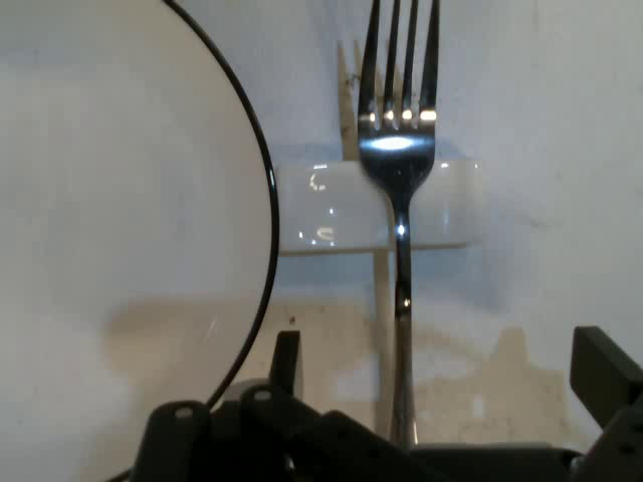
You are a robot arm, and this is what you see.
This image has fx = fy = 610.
Input: How far away from the viewer does the spot at pixel (399, 176) sit?
Output: around 0.207 m
Input: Report the depth value at the fork at (401, 201).
Output: around 0.208 m
Input: Which one is more in the foreground, the spot at pixel (608, 364) or the spot at pixel (532, 58)?
Output: the spot at pixel (608, 364)
Input: Please tell me the depth of the spot at pixel (203, 91) as seen from the camera.
Output: around 0.206 m
Input: What's the range from the camera to the spot at pixel (490, 198)?
Output: around 0.228 m
